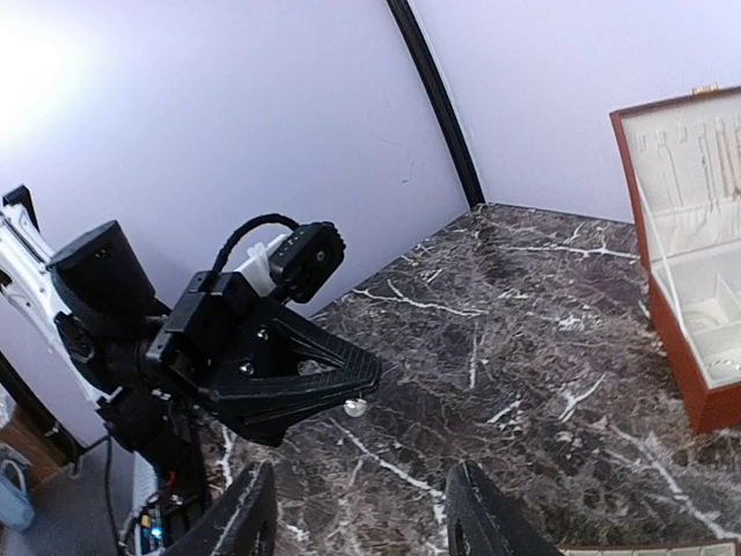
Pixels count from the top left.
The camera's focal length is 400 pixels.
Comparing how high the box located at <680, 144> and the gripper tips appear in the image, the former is higher.
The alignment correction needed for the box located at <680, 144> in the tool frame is 13.2 in to the right and 3.3 in up.
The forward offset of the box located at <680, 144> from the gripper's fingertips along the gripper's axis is 10.8 in.
